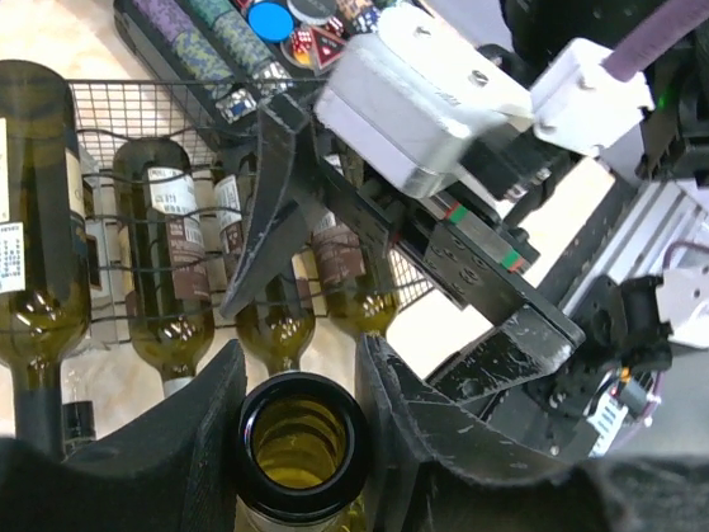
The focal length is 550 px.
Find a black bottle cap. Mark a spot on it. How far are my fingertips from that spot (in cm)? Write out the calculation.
Where the fingertips would meet: pixel (308, 348), depth ≈ 14.9 cm
Black bottle cap: pixel (297, 505), depth ≈ 10.3 cm
Forward = object depth − fingertip depth = 10.3 − 14.9 = -4.6 cm
Right of the fingertips ≈ -0.2 cm
Down from the fingertips ≈ 2.4 cm
Total distance = √(forward² + right² + down²) = √((-4.6)² + (-0.2)² + 2.4²) = 5.2 cm
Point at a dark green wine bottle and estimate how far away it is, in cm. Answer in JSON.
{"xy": [274, 320], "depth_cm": 48.6}
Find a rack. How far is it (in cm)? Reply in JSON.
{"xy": [126, 108], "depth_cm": 59.2}
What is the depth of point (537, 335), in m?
0.176
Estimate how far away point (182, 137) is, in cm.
58.9
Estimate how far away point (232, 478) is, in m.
0.105
